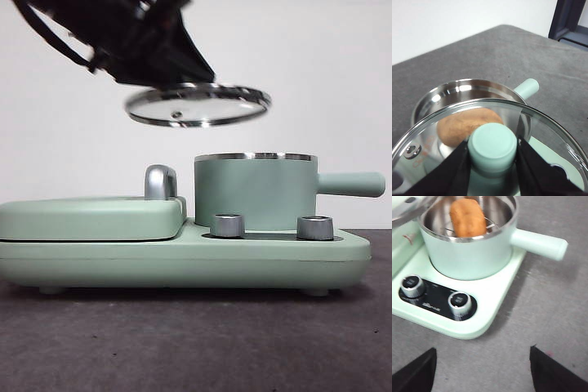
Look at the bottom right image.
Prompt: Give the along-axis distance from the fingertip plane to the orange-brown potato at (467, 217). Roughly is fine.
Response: About 10 inches.

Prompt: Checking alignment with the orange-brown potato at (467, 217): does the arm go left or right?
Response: For the orange-brown potato at (467, 217), it's left.

